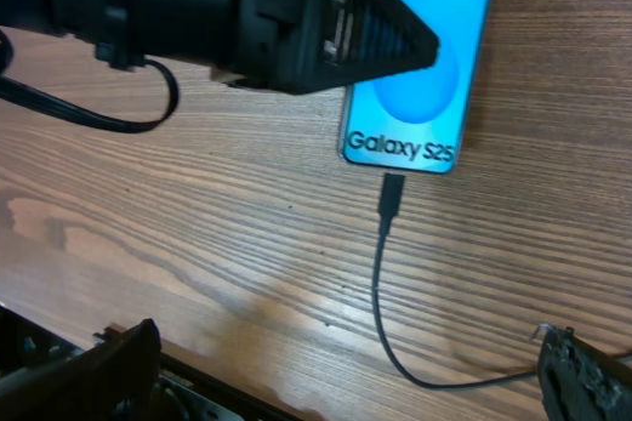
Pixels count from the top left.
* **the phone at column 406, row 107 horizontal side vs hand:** right
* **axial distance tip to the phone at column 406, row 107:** 137 mm
